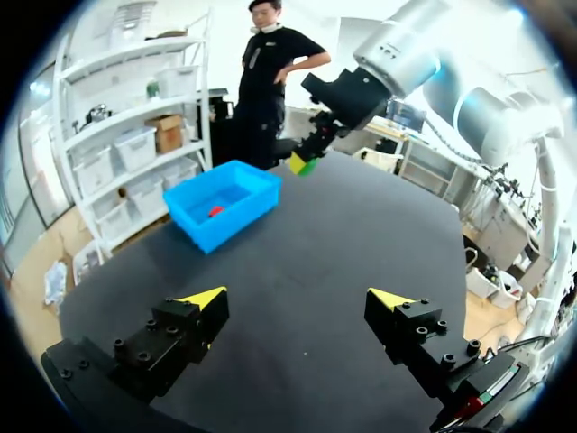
Range to the held green cube seen at (307,168) (m)?
about 0.286 m
Range to the spot at pixel (224,248) (m)?
about 0.344 m
Range to the spot at pixel (353,187) (m)?
about 0.600 m
